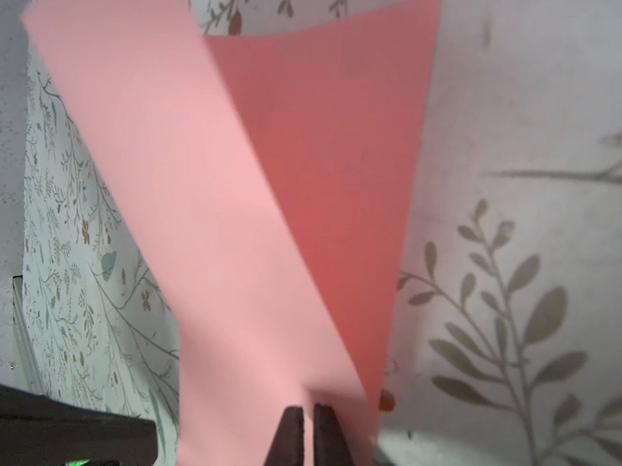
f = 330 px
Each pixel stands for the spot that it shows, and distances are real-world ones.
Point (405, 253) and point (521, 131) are 1.3 inches apart.
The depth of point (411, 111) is 2.9 inches.
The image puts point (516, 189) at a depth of 2.5 inches.
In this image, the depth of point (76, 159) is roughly 9.9 inches.
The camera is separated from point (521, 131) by 2.4 inches.
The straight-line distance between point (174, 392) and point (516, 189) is 6.6 inches.
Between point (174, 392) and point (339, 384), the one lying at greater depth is point (174, 392).
